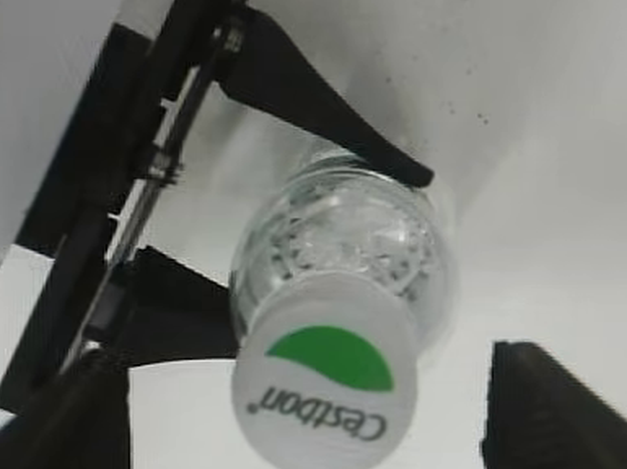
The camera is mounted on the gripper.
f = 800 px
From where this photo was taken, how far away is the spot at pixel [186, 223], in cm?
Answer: The depth is 30 cm.
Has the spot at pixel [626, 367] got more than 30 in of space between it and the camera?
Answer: No.
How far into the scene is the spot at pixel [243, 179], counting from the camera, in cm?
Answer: Approximately 30 cm.
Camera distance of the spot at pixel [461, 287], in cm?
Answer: Depth: 33 cm.
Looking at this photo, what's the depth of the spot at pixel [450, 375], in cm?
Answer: 34 cm from the camera.
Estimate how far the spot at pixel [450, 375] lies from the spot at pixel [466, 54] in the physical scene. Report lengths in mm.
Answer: Around 133 mm.
